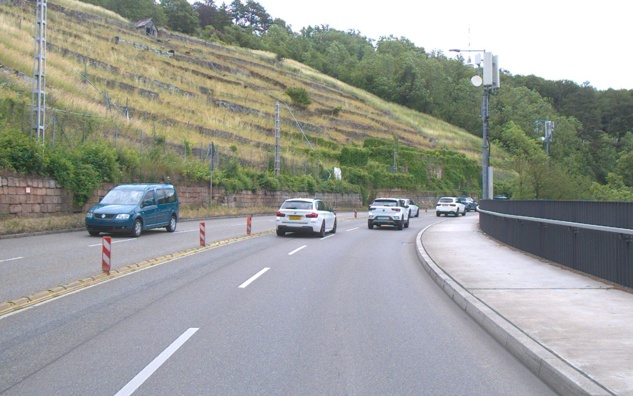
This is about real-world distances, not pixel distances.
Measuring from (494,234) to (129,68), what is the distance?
53540 millimetres

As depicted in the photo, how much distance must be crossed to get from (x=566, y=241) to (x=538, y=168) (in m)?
36.1

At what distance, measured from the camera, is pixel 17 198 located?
63.8 feet

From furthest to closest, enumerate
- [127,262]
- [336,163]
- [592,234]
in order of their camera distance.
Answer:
1. [336,163]
2. [127,262]
3. [592,234]

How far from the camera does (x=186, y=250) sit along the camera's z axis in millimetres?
16490

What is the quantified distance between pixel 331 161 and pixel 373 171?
5.65 meters

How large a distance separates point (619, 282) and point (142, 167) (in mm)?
23483

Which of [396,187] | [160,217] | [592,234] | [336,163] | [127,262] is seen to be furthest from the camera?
[396,187]

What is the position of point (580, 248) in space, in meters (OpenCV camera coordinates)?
(5.06, 0.92, 11.04)

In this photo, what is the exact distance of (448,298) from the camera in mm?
9169

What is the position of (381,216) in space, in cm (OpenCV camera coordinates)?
(321, 86, 2854)

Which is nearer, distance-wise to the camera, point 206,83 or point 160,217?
point 160,217

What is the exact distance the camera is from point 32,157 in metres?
20.4

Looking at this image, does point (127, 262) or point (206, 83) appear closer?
point (127, 262)

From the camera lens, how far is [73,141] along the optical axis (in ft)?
79.9

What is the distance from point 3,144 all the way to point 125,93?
34529 millimetres

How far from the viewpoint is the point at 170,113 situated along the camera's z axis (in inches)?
2045

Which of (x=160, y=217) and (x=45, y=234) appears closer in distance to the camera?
(x=45, y=234)

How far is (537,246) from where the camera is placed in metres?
13.9

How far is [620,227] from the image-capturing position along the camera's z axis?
908cm

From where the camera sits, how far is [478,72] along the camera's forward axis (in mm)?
34477

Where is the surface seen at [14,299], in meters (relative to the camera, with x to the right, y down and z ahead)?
(-4.46, 1.43, 8.64)

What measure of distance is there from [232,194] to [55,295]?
99.6 feet
